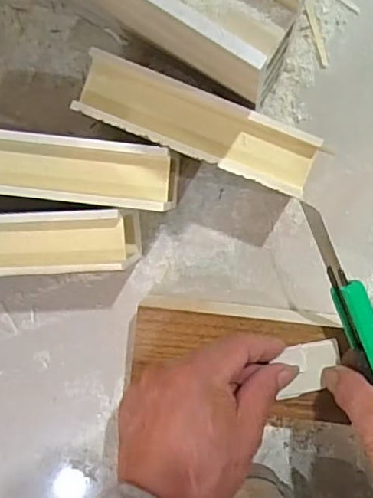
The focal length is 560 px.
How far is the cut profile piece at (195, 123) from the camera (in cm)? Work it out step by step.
Edge pixels: (85, 78), (312, 168)
Physical span ≈ 15.7 cm
Span in the image = √((312 - 85)² + (168 - 78)²) = 244 px
Depth = focal length × physical span / span in the image = 560 × 15.7 / 244 = 36.0 cm
